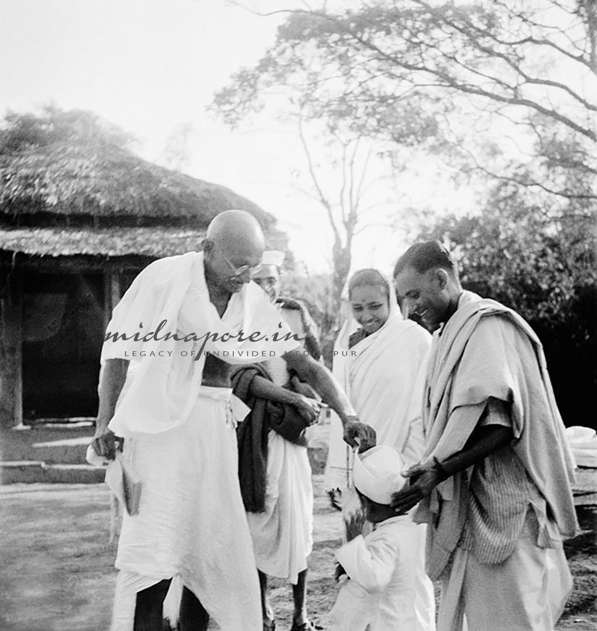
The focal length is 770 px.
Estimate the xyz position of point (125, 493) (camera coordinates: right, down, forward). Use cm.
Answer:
(-65, 67, 288)

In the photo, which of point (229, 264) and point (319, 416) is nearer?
point (229, 264)

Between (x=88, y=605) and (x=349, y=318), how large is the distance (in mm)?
1827

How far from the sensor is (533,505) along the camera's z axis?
2.35 m

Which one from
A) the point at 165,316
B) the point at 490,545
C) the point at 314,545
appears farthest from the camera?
the point at 314,545

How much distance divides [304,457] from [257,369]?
0.51m

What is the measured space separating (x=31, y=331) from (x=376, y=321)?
7.48 ft

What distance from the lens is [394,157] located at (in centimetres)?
392

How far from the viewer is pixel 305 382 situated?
12.1 ft

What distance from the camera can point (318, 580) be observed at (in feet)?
11.9

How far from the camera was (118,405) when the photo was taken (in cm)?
290

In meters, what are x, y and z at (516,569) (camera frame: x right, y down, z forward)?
(0.67, 0.78, 2.36)

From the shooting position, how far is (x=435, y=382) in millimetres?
2570

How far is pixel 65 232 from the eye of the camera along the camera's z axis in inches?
186

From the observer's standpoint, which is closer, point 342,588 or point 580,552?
point 342,588

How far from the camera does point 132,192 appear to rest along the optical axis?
4.36 metres

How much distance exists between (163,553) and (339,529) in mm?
1106

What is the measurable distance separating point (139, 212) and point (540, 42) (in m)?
2.41

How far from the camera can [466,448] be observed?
233 cm

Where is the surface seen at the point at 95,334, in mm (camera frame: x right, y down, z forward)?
(-1063, 98, 4016)

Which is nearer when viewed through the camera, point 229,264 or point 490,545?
point 490,545

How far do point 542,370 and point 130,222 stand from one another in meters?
2.97

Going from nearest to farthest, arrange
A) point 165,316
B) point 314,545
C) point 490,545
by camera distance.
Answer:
point 490,545
point 165,316
point 314,545
